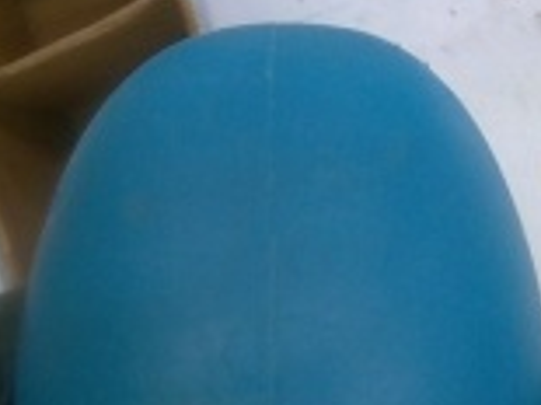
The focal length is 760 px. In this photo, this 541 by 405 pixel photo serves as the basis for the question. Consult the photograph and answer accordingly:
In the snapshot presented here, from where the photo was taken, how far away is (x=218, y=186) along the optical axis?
7.9 centimetres

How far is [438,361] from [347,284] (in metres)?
0.01

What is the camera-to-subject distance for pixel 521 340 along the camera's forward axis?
0.268 ft

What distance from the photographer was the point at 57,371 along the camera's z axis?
0.246 ft

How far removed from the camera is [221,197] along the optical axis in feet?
0.26

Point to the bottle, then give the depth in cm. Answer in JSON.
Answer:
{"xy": [284, 305], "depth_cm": 7.3}

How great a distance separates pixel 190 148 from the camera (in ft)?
0.27

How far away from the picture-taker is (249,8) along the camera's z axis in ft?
1.42

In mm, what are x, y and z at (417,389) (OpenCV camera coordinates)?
(14, 18, 72)

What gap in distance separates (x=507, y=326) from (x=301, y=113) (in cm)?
3.1

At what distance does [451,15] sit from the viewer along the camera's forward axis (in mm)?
431

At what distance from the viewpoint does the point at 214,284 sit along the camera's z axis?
74 mm

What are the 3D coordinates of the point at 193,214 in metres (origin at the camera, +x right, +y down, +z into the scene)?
(-0.008, 0.001, 0.078)
